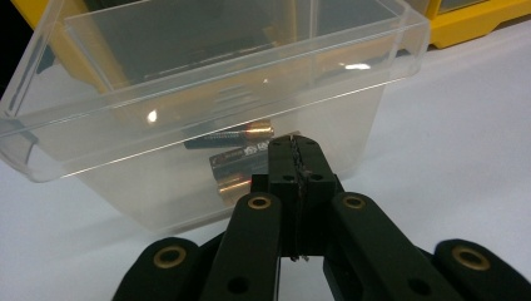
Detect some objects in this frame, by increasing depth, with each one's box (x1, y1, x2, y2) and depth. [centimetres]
black copper battery: [209, 140, 269, 181], 12.3 cm
black copper battery: [218, 173, 252, 206], 13.7 cm
yellow plastic frame: [426, 0, 531, 49], 22.3 cm

